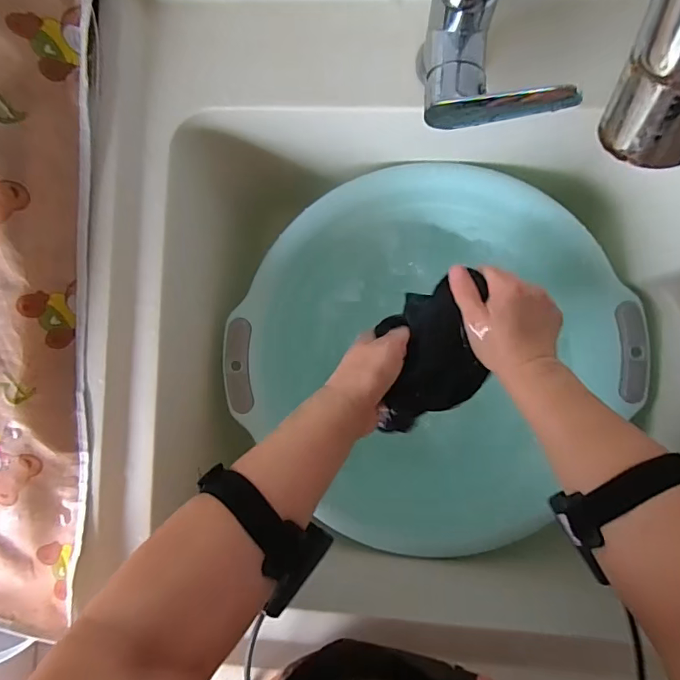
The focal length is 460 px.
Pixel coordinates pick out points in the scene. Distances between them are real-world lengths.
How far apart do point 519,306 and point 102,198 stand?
0.350 meters

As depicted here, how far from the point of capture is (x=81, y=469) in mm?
375

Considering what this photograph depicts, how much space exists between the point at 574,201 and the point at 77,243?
46.7cm

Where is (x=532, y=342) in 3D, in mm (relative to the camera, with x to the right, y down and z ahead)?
(155, 2, 369)

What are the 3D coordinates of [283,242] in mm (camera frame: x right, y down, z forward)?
(-57, -98, 464)

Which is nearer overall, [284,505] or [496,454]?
[284,505]

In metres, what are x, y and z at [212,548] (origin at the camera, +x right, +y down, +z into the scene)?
(-0.076, 0.123, 0.272)

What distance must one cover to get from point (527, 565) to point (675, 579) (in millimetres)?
187

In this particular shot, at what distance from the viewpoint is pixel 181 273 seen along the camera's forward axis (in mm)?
411

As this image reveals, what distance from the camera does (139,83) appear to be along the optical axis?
38.6 centimetres

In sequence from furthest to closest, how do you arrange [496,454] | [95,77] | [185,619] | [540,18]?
1. [496,454]
2. [540,18]
3. [95,77]
4. [185,619]

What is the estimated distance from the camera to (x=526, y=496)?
46.2 cm

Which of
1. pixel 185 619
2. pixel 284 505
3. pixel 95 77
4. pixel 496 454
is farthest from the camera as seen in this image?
pixel 496 454

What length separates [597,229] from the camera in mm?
463

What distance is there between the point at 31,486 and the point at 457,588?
0.379 metres

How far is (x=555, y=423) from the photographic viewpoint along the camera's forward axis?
0.336 m

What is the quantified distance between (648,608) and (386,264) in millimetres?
365

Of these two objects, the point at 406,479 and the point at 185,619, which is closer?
the point at 185,619

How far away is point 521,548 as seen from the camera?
1.440 feet

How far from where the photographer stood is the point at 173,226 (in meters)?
0.397

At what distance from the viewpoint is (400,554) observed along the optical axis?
451 mm

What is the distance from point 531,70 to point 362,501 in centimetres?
45.3

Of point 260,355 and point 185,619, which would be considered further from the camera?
point 260,355
